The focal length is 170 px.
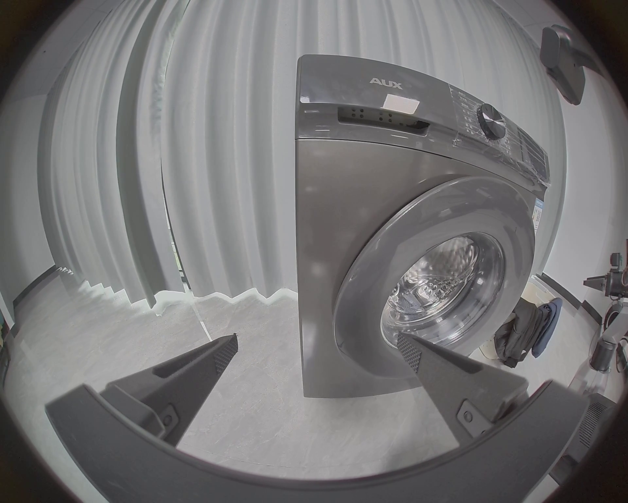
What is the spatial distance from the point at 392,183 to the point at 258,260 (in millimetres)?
762

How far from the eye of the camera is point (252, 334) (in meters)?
0.73

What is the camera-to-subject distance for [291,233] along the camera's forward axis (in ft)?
2.62

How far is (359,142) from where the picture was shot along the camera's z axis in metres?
0.18

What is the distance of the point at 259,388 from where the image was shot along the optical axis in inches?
19.63

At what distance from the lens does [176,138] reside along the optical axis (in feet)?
1.91

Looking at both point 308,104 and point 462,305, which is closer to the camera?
point 308,104

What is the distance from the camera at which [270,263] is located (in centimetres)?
87.5

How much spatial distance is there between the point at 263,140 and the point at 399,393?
1144 millimetres

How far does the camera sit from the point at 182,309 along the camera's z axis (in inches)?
32.12

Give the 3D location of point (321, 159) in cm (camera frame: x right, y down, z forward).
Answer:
(1.0, -11.2, 19.3)

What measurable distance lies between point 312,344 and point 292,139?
733 millimetres

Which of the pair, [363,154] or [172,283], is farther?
[172,283]

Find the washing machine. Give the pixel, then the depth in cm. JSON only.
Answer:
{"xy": [405, 223], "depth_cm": 20.0}

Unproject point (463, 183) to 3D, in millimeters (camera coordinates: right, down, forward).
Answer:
(217, -97, 185)

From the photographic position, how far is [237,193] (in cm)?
73.2

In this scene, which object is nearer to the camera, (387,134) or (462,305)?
(387,134)

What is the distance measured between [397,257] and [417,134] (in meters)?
0.17
